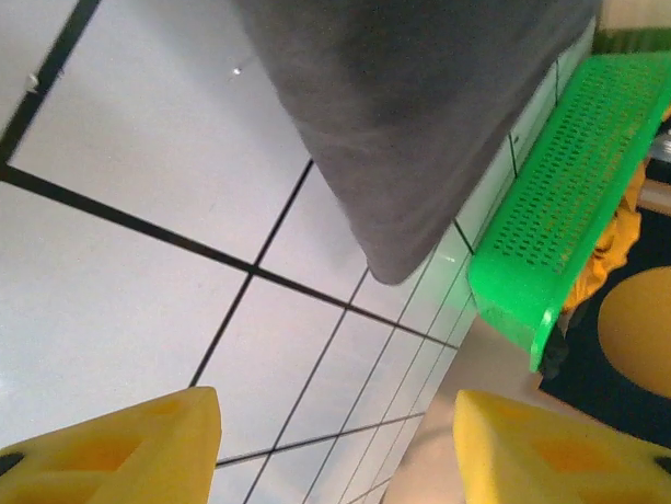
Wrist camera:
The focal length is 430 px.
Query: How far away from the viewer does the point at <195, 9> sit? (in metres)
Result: 0.115 m
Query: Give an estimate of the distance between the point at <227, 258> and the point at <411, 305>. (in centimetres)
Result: 22.9 cm
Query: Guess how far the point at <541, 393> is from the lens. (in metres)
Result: 0.633 m
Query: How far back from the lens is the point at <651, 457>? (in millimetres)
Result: 65 mm
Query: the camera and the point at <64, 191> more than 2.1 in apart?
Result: yes
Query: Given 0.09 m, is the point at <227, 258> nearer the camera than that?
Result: no
